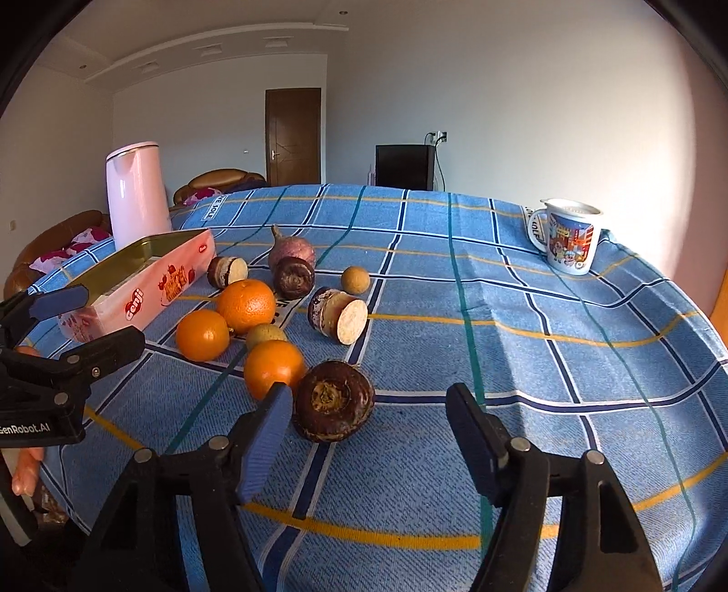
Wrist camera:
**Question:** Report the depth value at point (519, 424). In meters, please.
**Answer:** 0.126 meters

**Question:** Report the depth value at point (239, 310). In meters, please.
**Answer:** 0.183 meters

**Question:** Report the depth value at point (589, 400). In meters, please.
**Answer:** 0.139 meters

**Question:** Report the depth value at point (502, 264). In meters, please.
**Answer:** 0.328 meters

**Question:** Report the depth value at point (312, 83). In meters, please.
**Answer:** 3.232 meters

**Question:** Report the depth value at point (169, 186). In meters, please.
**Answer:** 3.117 meters

